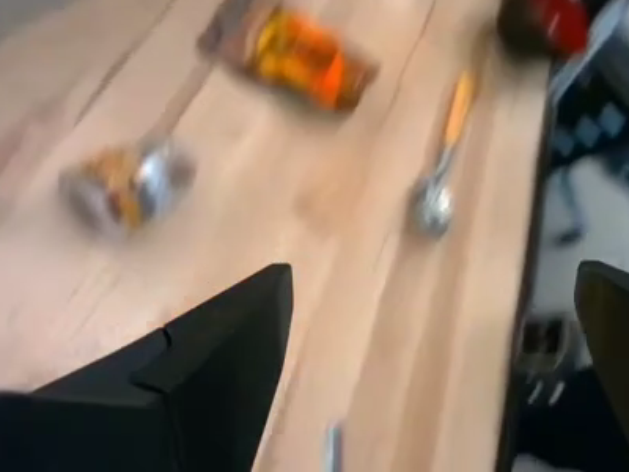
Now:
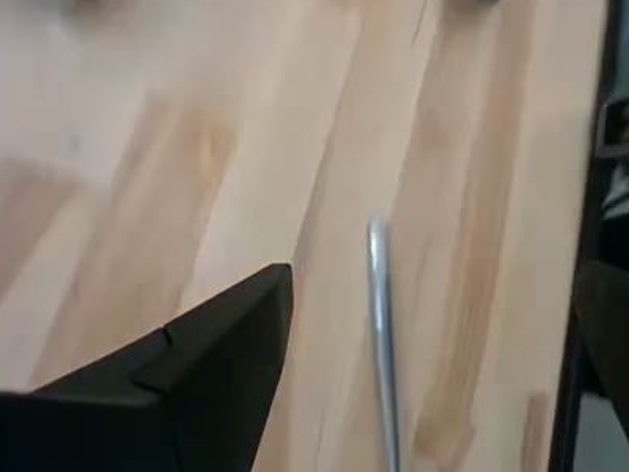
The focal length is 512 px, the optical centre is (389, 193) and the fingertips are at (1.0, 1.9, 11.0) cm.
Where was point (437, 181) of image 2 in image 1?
[386, 385]
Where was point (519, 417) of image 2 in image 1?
out of view
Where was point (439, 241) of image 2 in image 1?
[383, 444]
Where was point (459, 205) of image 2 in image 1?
[403, 405]
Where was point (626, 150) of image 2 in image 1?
[540, 362]
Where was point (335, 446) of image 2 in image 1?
out of view
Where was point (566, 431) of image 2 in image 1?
out of view
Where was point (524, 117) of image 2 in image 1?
[459, 323]
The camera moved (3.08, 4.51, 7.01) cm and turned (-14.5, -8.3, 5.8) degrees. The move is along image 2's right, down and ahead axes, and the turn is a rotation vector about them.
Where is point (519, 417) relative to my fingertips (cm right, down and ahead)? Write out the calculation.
Match in image 1: out of view, so can't triangulate
Estimated depth ≈ 29.9 cm
Right of the camera ≈ 7.7 cm
Down from the camera ≈ 13.2 cm
From the fingertips = (right, down, depth) - fingertips = (7.7, 13.2, 29.9) - (1.0, 1.9, 11.0) = (6.7, 11.3, 18.9) cm
Between the fingers? no
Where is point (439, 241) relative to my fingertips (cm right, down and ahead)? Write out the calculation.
Match in image 1: (383, 444)
Lens distortion: small
Without the rotation = (383, 444) rotated by (14.5, 8.3, -5.8) degrees = (473, 296)
Parallax in y = 296 - 241 = 55 px
Pixels from centre = 296 - 193 = 103 px
Depth = (focal length × move down - pixels from centre × move ahead) / parallax = (512 × 4.51 - 103 × 7.01) / 55 = (2309.12 - 722.03) / 55 = 1587.09 / 55 = 28.9 cm
Right of the camera = (x - centre x) × depth / focal length = (439 - 389) × 28.9 / 512 = 2.8 cm
Down from the camera = (y - centre y) × depth / focal length = (241 - 193) × 28.9 / 512 = 2.7 cm
From the fingertips = (right, down, depth) - fingertips = (2.8, 2.7, 28.9) - (1.0, 1.9, 11.0) = (1.8, 0.8, 17.9) cm
Between the fingers? no
